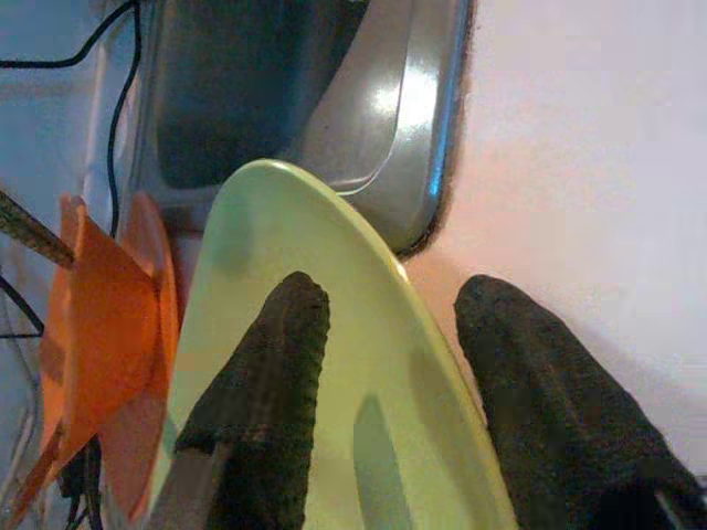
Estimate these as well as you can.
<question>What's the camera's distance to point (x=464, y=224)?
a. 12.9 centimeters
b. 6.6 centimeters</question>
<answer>a. 12.9 centimeters</answer>
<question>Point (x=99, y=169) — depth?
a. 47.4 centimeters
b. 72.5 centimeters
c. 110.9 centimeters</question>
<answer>a. 47.4 centimeters</answer>
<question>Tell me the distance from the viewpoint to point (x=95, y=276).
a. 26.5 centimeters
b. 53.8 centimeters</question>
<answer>a. 26.5 centimeters</answer>
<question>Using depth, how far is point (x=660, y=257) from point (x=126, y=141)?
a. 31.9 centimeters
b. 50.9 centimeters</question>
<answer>b. 50.9 centimeters</answer>
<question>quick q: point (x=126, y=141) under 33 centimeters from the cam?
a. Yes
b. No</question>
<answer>b. No</answer>
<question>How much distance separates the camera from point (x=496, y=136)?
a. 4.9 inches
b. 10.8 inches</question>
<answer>a. 4.9 inches</answer>
